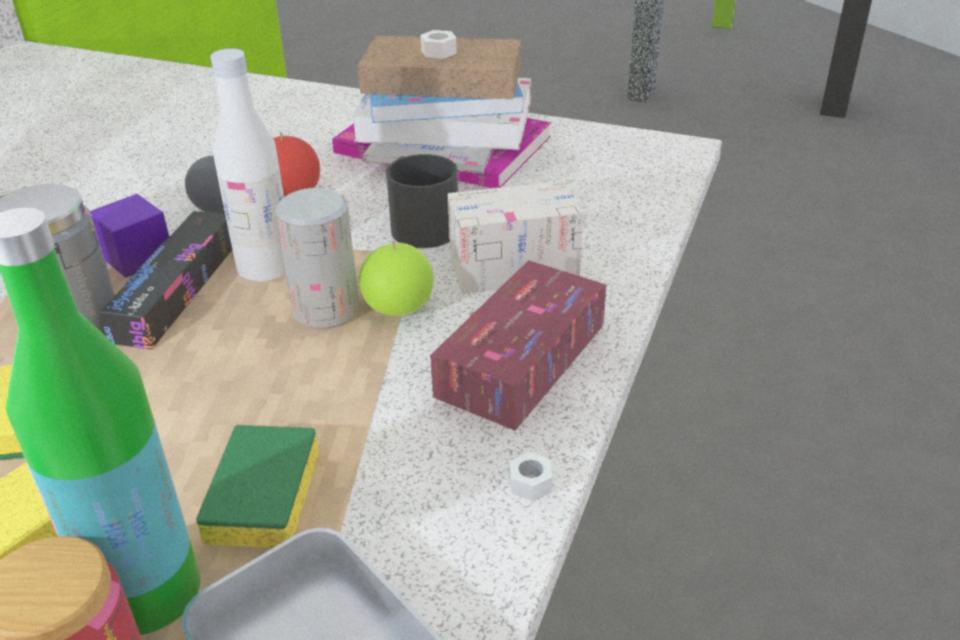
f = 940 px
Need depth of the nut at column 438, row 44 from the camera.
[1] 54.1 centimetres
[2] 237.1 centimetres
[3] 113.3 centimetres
[3] 113.3 centimetres

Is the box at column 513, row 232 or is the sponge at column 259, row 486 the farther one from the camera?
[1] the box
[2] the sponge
[1] the box

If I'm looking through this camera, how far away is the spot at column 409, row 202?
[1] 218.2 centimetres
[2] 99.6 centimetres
[2] 99.6 centimetres

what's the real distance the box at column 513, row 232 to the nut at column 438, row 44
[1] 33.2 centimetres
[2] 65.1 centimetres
[1] 33.2 centimetres

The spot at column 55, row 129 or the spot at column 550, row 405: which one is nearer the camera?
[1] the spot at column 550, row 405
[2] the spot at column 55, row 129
[1] the spot at column 550, row 405

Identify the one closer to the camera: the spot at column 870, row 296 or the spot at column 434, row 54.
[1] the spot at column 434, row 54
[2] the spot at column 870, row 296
[1] the spot at column 434, row 54

